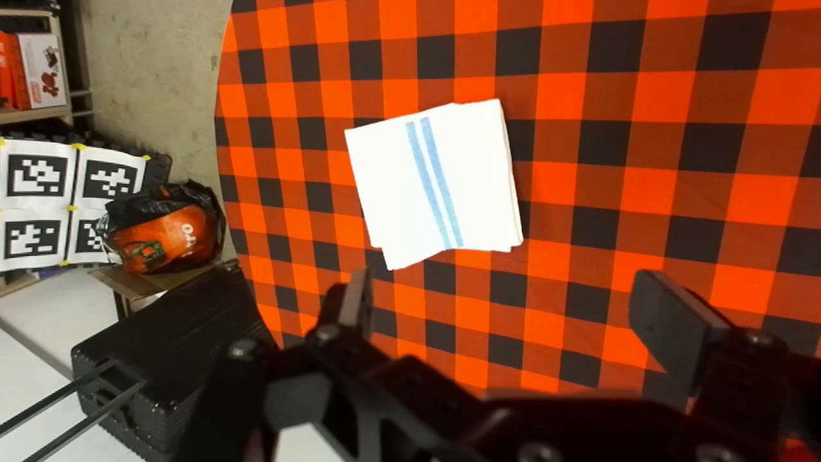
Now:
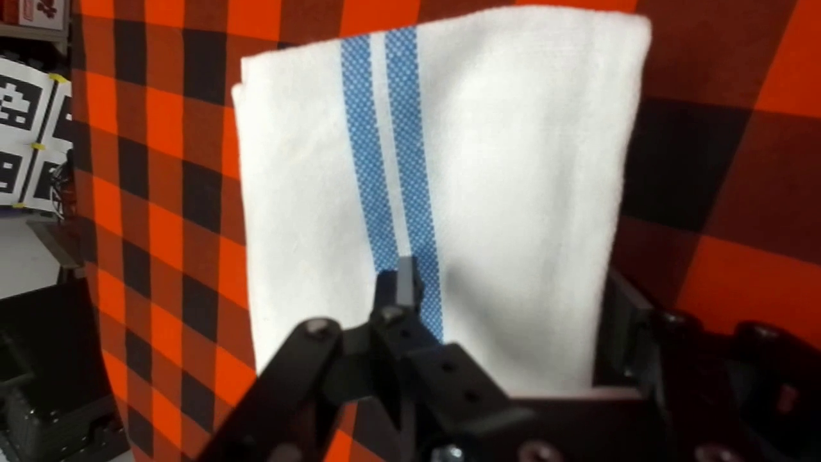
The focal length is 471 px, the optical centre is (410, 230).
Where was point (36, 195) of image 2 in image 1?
[77, 250]
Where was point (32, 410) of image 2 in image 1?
[156, 404]
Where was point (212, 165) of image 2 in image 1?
[324, 180]
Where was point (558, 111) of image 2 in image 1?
[477, 135]
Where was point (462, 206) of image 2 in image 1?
[454, 171]
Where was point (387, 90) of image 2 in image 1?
[422, 138]
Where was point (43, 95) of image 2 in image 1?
[69, 163]
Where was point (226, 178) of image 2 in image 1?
[334, 185]
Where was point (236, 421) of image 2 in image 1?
on the gripper
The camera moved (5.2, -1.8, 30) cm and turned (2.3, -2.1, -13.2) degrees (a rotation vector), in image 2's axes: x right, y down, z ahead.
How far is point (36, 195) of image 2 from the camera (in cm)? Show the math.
Same point in image 1: (77, 250)
Lens distortion: small
Without the rotation = (77, 250) rotated by (-2.3, 2.1, 13.2) degrees = (104, 195)
Disparity in x = 104 − 36 = 68 px
Pixels from centre = 104 − 410 = -306 px
Depth = (focal length × move right − pixels from centre × move ahead) / disparity = (471 × 5.2 − (-306) × 30) / 68 = (2449.2 − (-9180)) / 68 = 11629.2 / 68 = 171.0 cm
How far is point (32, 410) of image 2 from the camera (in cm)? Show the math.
Same point in image 1: (156, 404)
Lens distortion: small
Without the rotation = (156, 404) rotated by (-2.3, 2.1, 13.2) degrees = (140, 361)
Disparity in x = 140 − 32 = 108 px
Pixels from centre = 140 − 410 = -270 px
Depth = (focal length × move right − pixels from centre × move ahead) / disparity = (471 × 5.2 − (-270) × 30) / 108 = (2449.2 − (-8100)) / 108 = 10549.2 / 108 = 97.7 cm
